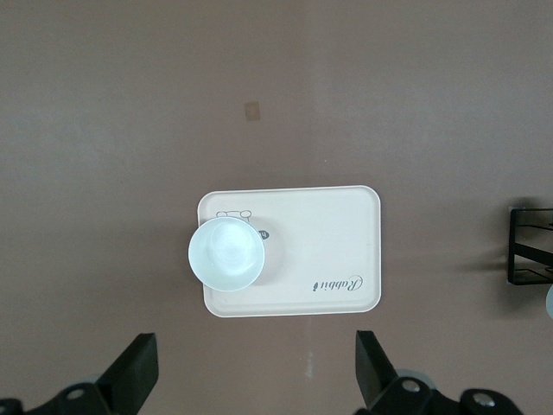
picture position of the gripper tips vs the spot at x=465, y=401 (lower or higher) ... Higher.
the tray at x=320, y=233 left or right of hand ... Right.
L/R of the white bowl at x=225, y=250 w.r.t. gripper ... Left.
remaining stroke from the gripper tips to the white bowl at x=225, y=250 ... 39.5 centimeters.
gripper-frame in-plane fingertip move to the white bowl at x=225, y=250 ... Left: 7.9 centimeters / down: 3.8 centimeters.
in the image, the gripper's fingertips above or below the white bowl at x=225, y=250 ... Below.
